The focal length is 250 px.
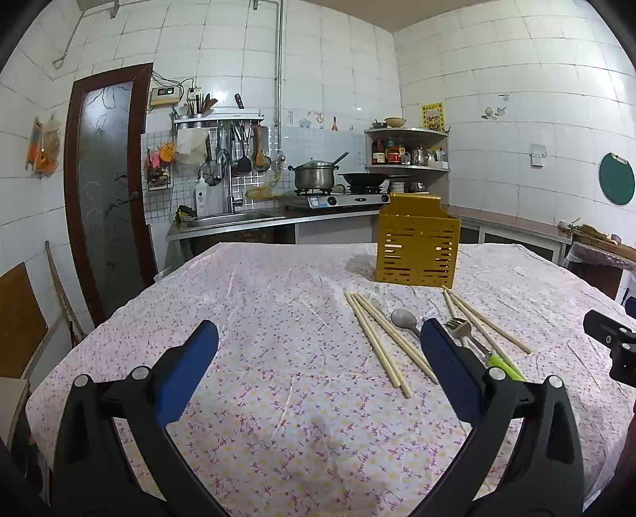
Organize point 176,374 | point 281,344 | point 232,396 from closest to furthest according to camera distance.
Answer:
point 176,374 < point 232,396 < point 281,344

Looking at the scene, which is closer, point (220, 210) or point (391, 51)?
point (220, 210)

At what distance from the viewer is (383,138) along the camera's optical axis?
1.943 m

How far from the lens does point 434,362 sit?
0.089 m

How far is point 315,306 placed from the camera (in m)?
0.365

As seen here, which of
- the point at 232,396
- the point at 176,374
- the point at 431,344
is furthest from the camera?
the point at 232,396

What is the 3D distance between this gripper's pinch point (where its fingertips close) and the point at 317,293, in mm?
279

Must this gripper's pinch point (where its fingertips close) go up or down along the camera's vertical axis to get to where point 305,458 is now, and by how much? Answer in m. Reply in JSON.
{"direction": "down", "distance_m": 0.119}

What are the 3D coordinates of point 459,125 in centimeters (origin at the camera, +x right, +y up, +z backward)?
(120.4, 109.4, -163.2)

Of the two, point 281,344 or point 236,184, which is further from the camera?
point 236,184

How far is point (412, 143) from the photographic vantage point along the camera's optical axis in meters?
1.967

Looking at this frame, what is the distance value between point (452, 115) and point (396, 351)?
220.3 centimetres

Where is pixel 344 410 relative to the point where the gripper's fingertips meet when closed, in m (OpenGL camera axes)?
(0.023, -0.102, -0.052)

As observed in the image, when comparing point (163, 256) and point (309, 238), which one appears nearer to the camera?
point (309, 238)

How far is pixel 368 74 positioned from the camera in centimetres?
182.9

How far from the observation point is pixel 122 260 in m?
1.264

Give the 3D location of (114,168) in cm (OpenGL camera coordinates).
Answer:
(-129.7, 54.5, -109.3)

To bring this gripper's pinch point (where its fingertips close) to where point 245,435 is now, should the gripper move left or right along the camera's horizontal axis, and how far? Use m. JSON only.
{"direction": "left", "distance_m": 0.059}

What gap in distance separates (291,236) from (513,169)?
5.546ft

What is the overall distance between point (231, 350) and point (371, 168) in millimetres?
2059

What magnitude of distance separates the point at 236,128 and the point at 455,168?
1758 millimetres

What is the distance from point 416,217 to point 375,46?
2506 millimetres

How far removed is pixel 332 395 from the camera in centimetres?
20.1

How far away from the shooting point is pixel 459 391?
0.066 meters

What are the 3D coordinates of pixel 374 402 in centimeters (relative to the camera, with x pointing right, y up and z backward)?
(5.1, -13.5, -18.9)

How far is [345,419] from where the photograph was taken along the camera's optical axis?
6.84 inches
